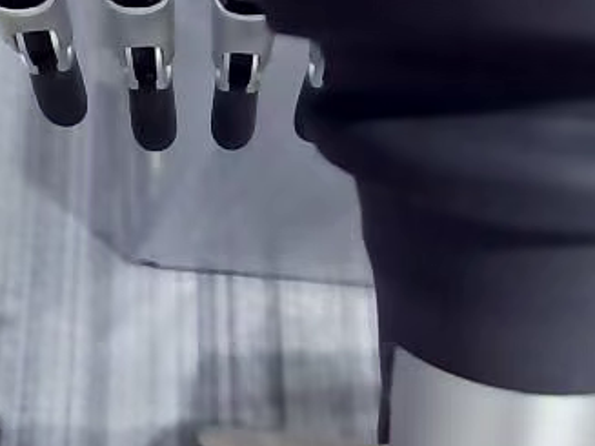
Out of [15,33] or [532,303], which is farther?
[15,33]

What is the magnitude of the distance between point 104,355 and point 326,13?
0.575 meters

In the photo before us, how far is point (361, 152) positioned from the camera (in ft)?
0.229

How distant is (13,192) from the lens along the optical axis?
588mm

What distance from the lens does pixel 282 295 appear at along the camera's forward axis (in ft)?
2.225

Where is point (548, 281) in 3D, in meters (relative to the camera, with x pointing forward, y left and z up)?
(0.071, -0.031, -0.007)

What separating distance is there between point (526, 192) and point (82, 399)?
58.0 centimetres

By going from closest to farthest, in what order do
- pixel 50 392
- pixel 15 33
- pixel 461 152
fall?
1. pixel 461 152
2. pixel 15 33
3. pixel 50 392

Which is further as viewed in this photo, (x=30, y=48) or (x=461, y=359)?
(x=30, y=48)

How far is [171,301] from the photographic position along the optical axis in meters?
0.619

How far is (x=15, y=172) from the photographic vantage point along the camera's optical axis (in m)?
0.595

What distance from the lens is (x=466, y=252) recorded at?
0.072 meters

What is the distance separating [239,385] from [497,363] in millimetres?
575

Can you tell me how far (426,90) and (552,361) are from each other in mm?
41

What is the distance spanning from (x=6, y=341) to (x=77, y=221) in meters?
0.145

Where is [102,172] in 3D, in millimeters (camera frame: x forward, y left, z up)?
(634, 233, 60)

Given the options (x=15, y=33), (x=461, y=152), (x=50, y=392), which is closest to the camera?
(x=461, y=152)

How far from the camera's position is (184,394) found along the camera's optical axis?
59.4 centimetres

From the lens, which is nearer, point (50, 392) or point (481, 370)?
point (481, 370)

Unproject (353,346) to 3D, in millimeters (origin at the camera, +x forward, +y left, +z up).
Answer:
(694, -67, -155)

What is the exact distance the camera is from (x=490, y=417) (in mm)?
82

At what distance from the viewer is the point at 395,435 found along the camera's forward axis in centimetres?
9.6
